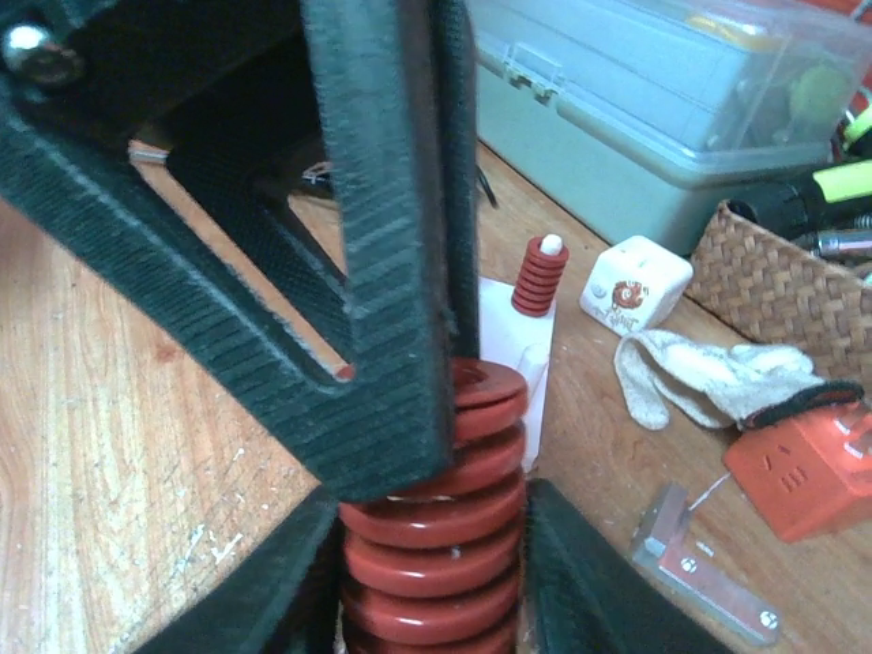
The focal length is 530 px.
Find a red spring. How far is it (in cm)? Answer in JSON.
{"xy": [431, 586], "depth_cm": 7.0}
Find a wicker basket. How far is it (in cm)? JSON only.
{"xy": [777, 293], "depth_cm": 40.7}
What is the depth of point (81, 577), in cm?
22.3
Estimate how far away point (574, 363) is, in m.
0.383
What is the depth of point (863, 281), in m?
0.364
